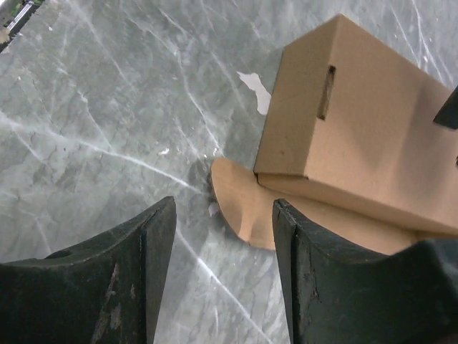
<question>Which way to the cardboard at (352, 141) from the tool tip, left or right?</question>
<answer>Right</answer>
<question>Along the approach axis, how far is the cardboard at (352, 141) ahead of the jaws? Give it in cm.</question>
<answer>2.8 centimeters</answer>
